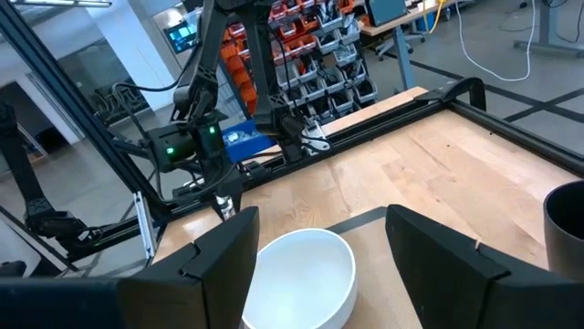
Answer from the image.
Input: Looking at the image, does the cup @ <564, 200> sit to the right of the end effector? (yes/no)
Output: yes
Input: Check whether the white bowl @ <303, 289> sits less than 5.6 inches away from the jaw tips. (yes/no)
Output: no
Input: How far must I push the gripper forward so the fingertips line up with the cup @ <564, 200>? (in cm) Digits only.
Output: 12.7
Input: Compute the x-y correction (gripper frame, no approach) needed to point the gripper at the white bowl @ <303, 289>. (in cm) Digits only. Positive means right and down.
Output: [0.3, 25.0]
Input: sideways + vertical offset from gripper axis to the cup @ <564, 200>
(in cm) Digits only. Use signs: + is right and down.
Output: [21.9, 5.9]
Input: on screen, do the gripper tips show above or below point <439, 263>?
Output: above
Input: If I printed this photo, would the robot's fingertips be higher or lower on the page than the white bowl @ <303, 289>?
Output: higher
